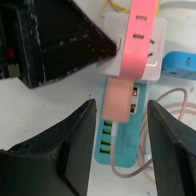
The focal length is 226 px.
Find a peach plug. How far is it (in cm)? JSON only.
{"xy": [120, 99], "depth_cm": 21.6}
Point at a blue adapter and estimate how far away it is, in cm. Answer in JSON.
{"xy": [190, 67], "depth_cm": 20.1}
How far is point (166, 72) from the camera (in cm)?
23.7
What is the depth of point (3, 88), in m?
0.296
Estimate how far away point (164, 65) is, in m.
0.214
